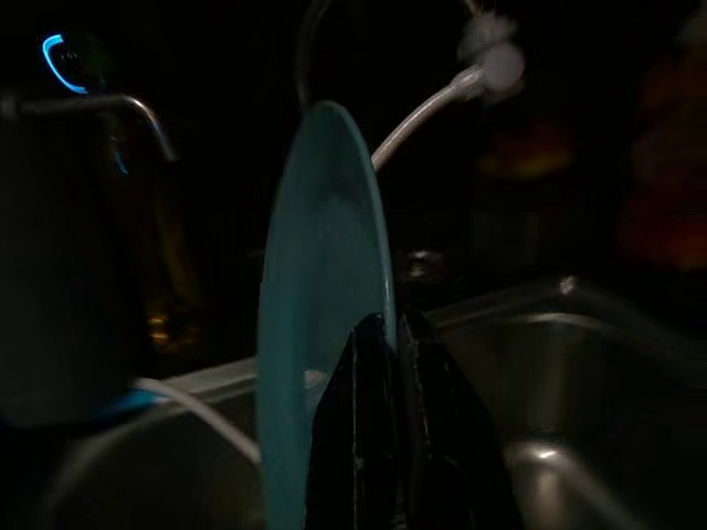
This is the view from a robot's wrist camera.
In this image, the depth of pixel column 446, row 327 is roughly 45.3 cm.
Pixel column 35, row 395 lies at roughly 31.3 cm from the camera.
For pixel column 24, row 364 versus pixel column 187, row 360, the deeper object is pixel column 187, row 360.
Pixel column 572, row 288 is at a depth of 48.1 cm.
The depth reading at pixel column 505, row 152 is 50.2 cm.
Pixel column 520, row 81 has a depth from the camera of 32.9 cm.
